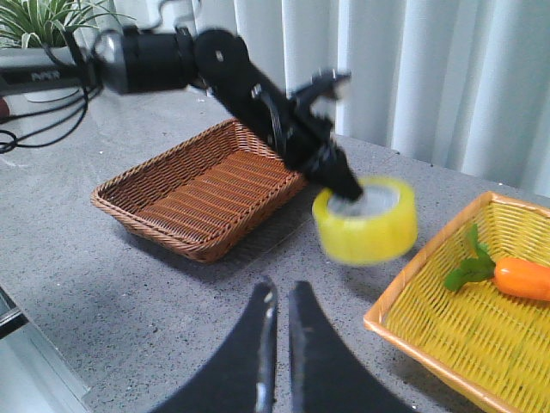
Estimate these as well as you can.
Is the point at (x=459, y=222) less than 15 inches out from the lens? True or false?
false

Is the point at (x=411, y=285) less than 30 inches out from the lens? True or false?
true

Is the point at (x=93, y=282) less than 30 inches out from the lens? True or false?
true

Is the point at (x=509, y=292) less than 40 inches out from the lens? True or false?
true

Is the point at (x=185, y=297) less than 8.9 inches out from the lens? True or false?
false

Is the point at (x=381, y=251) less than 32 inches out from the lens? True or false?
true

